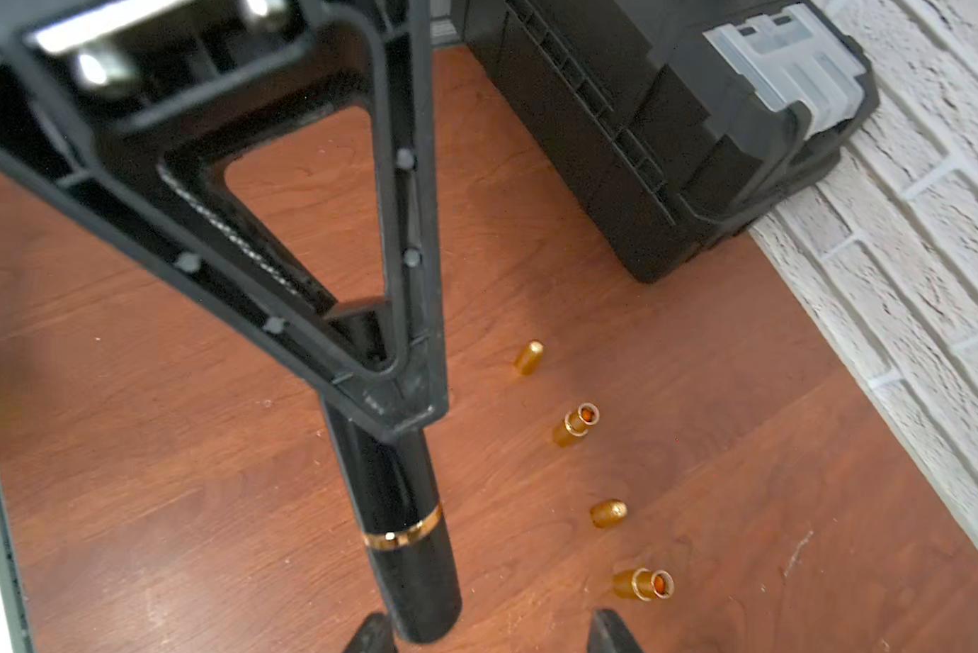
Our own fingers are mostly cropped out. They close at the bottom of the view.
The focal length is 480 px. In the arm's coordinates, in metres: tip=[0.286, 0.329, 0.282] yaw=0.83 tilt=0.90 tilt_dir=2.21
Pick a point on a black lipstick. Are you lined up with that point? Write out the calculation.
Black lipstick: at (408, 540)
Where the gripper would land, going straight down: (408, 608)
Gap right in the picture: about -0.018 m
Gap up in the picture: about 0.019 m
Picture right, in the arm's axes = (cos(yaw), sin(yaw)) = (cos(0.83), sin(0.83)) = (0.675, 0.738)
Picture up, in the arm's axes = (-sin(yaw), cos(yaw)) = (-0.738, 0.675)
Move = gap right * picture right + gap up * picture up = -0.018 * (0.675, 0.738) + 0.019 * (-0.738, 0.675) = (-0.026, 0.000) m
New position = tip + move = (0.286, 0.329) + (-0.026, 0.000) = (0.260, 0.329) m
Length of the move = sqrt((-0.026)^2 + 0.000^2) = 0.026 m
Lined up (within 0.02 m)? 0.026 >= 0.02, so no
